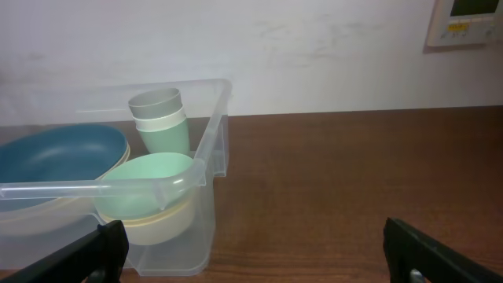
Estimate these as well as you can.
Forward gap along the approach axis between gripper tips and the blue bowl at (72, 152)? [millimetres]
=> about 306 mm
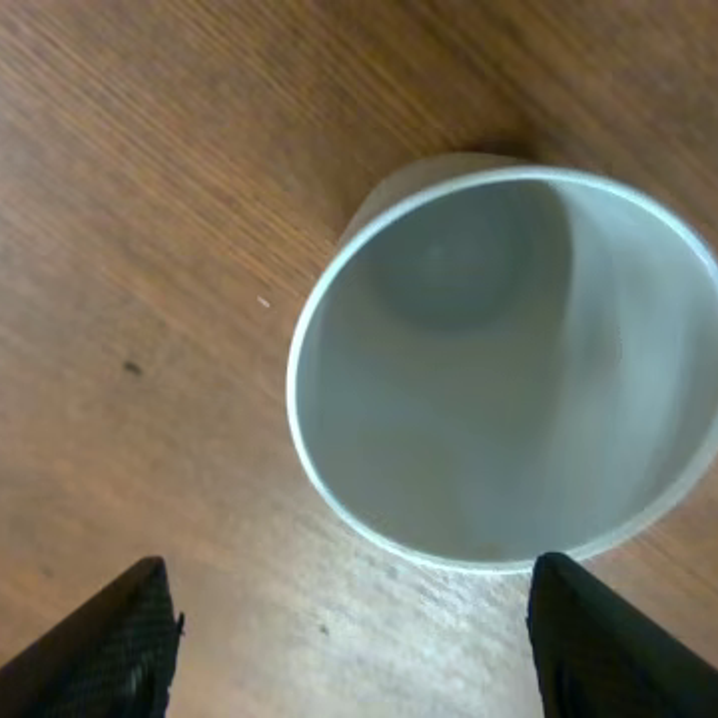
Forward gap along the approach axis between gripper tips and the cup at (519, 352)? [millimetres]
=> about 94 mm
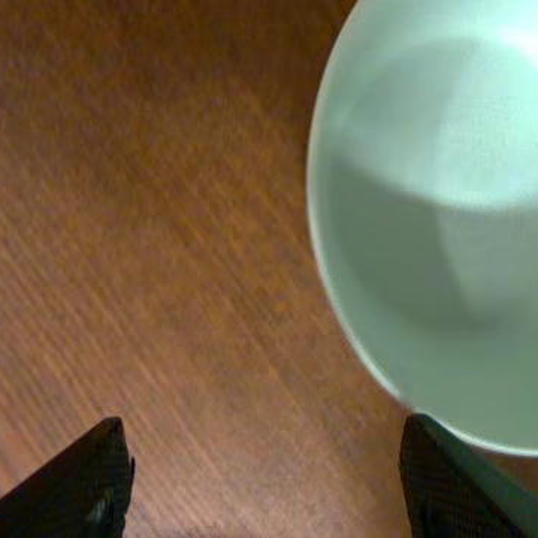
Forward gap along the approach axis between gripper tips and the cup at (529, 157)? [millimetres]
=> about 76 mm
